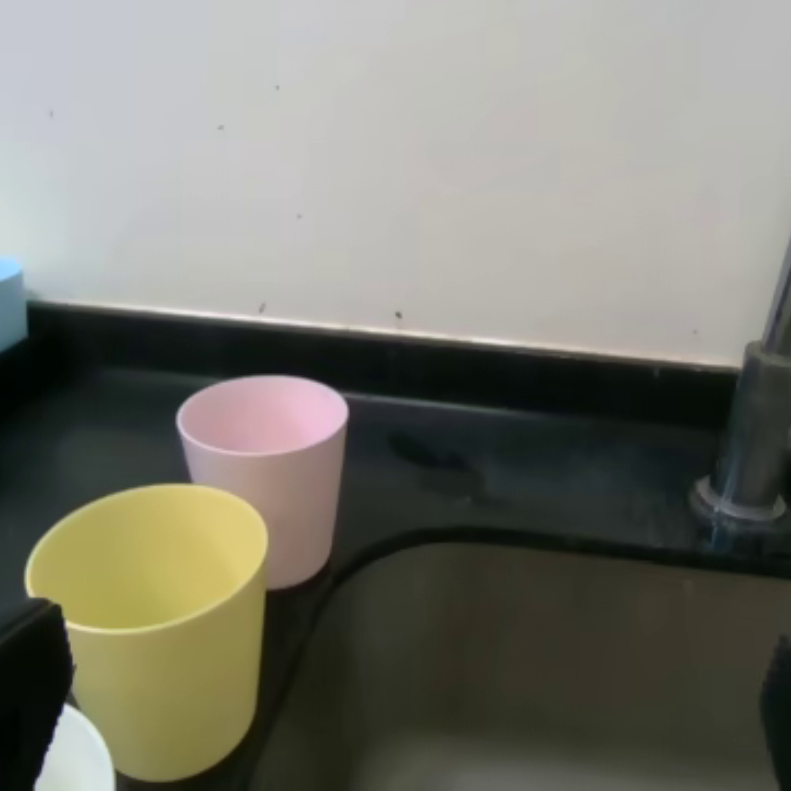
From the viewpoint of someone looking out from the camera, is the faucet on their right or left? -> Right.
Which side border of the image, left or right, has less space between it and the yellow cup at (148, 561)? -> Left.
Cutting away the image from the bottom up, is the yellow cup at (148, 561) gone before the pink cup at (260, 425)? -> Yes.
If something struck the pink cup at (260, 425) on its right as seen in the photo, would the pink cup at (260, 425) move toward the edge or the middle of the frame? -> The edge.
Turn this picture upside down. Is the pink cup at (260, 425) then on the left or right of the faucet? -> Right.
